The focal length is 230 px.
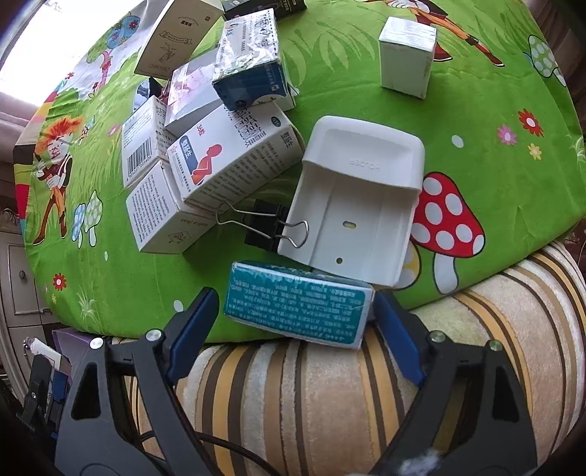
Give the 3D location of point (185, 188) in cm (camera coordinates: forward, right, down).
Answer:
(10.4, -5.7, -2.0)

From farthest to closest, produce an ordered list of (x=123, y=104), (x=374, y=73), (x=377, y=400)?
(x=123, y=104)
(x=374, y=73)
(x=377, y=400)

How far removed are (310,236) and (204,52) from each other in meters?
0.232

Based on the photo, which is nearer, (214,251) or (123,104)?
(214,251)

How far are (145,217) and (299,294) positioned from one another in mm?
96

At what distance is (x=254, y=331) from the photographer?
130 millimetres

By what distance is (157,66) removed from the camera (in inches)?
5.81

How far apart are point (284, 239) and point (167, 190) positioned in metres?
0.069

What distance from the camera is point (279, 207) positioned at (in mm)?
115

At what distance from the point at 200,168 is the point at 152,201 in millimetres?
37

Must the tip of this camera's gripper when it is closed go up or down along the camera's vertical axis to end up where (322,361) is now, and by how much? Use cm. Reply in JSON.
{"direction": "down", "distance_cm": 3.4}

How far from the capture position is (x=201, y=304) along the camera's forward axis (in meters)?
0.093

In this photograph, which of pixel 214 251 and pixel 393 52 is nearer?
pixel 393 52

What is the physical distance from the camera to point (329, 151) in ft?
0.351

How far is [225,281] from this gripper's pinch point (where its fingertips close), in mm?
48

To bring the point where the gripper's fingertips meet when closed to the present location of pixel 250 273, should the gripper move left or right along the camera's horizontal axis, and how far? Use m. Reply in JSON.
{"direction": "left", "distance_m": 0.023}

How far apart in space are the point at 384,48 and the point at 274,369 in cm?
19.5

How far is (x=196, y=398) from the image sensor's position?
0.094 m

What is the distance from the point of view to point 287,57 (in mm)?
150

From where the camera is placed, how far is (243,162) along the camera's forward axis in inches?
4.12

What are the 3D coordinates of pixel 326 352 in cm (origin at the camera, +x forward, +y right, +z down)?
(10.9, 1.6, 6.8)

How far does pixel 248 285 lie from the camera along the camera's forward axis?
0.104 meters

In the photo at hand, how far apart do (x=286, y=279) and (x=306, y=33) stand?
210mm

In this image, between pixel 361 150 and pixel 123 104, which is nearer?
pixel 361 150

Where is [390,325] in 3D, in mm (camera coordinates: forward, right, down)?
(87, 41, 43)

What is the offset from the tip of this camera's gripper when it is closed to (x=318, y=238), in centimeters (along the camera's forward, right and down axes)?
(-0.5, 1.1, -3.0)

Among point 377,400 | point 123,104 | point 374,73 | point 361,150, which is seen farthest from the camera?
point 123,104
